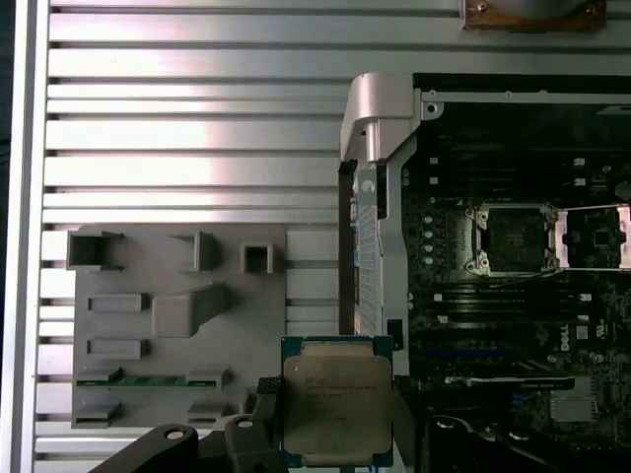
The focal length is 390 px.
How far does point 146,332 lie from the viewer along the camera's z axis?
1.318 feet

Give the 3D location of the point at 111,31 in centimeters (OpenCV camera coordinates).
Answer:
(-22.2, -23.1, 42.6)

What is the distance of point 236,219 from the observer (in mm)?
416

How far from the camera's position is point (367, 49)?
429 mm

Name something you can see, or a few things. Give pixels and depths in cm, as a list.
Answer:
- socket [513, 239]: 39.6 cm
- cpu [337, 399]: 15.1 cm
- green memory stick [149, 378]: 39.3 cm

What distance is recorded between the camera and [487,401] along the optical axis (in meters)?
0.385

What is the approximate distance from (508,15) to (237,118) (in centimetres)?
31.6

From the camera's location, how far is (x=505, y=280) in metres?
0.395

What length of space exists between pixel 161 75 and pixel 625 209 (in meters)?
0.480

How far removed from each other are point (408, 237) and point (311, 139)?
0.484ft

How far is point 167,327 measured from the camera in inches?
10.45

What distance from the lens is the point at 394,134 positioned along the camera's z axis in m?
0.252

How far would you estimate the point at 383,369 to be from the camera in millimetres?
152

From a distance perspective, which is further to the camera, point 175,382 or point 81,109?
point 81,109

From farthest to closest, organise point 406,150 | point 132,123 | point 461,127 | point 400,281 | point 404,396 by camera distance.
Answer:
point 132,123
point 461,127
point 406,150
point 400,281
point 404,396

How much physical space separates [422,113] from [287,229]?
0.204 m

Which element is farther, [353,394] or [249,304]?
[249,304]

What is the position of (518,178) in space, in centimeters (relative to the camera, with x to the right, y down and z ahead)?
(21.0, -6.3, 39.9)
